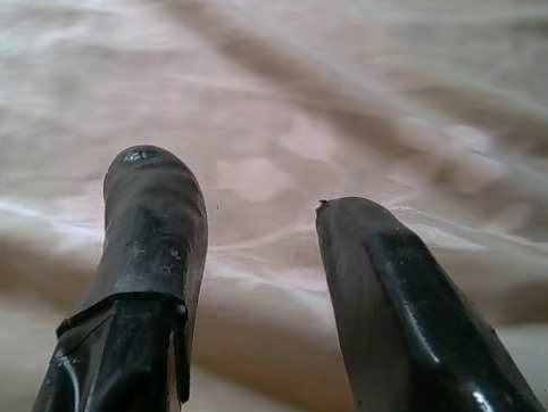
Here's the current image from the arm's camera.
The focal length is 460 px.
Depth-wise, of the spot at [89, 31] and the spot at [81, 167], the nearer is the spot at [81, 167].
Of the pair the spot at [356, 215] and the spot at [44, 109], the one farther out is the spot at [44, 109].
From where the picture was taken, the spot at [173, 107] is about 19.8 centimeters away.
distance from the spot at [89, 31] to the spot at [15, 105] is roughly 5.2 centimeters
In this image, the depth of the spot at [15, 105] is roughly 20.1 centimeters.
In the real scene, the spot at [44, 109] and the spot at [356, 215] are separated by 17.5 centimeters, point to point.
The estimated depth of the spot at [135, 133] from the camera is 19.3 centimeters.
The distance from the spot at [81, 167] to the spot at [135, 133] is 2.7 centimeters.
